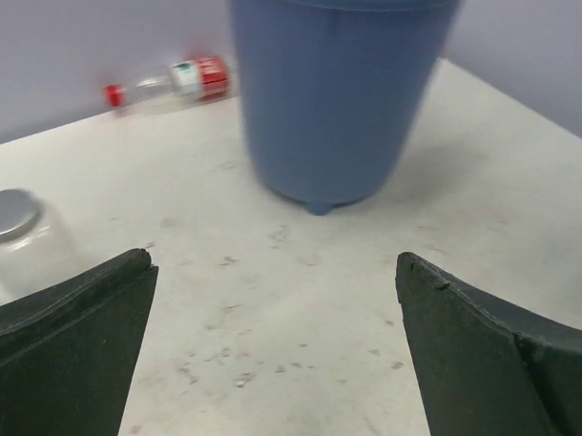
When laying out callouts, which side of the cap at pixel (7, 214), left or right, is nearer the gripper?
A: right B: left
A

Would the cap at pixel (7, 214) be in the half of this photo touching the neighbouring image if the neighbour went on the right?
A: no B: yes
A

